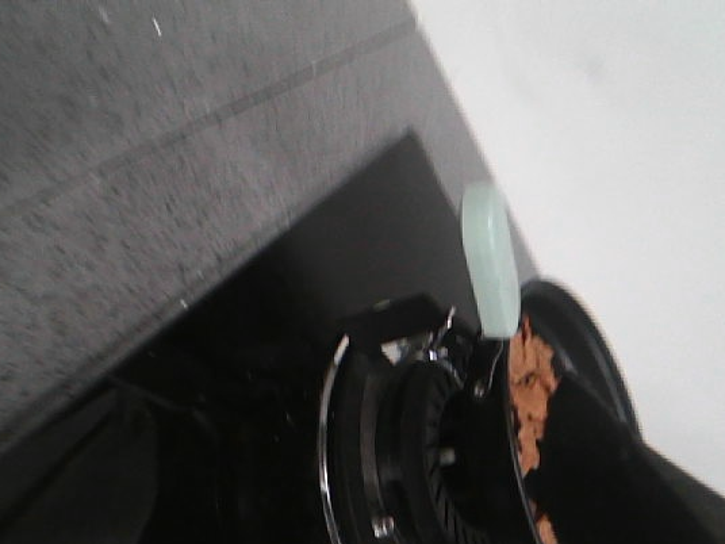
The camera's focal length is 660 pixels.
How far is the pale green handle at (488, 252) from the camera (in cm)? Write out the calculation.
Actual size ≈ 5.6 cm
Edge pixels: (477, 182), (503, 337)
Size in the image = √((503 - 477)² + (337 - 182)²) = 157 px
Distance = focal length × actual size / size in the image = 660 × 5.6 / 157 = 23.5 cm
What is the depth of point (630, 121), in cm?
48.6
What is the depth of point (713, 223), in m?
0.50
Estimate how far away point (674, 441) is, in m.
0.61
